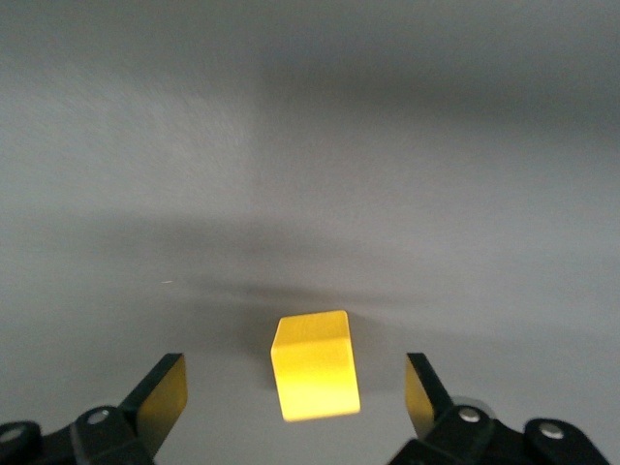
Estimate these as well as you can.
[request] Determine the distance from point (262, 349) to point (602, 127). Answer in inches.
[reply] Approximately 11.3 inches.
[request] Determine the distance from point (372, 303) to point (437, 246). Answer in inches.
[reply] Approximately 2.5 inches.
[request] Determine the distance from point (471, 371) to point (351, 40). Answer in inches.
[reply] Approximately 10.0 inches.
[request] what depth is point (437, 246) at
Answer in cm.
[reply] Approximately 26.8 centimetres.
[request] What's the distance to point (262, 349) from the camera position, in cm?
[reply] Approximately 28.3 centimetres.
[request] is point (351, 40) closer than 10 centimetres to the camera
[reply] No.
